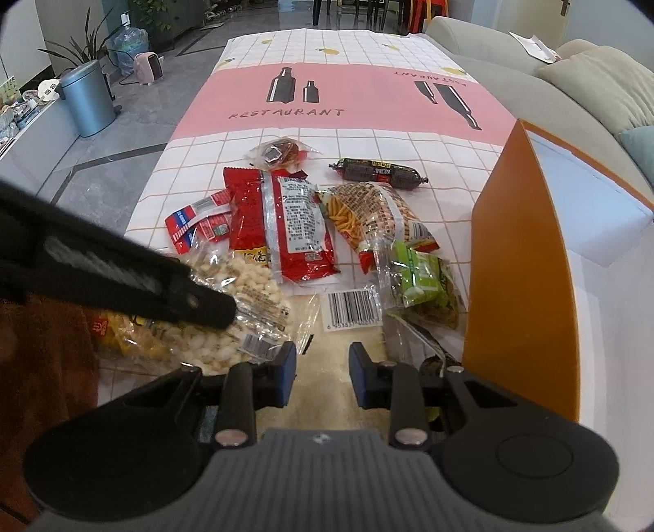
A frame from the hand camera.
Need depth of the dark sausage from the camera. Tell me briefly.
29.1cm from the camera.
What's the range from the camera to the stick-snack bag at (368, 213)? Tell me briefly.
About 24.0cm from the camera.
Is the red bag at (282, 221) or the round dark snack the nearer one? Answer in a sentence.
The red bag is in front.
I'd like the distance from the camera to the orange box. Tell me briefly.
About 14.4cm.
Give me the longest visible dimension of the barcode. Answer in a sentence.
I make the barcode about 3.9cm.
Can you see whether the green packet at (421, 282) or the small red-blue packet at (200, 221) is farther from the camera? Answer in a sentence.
It would be the small red-blue packet.
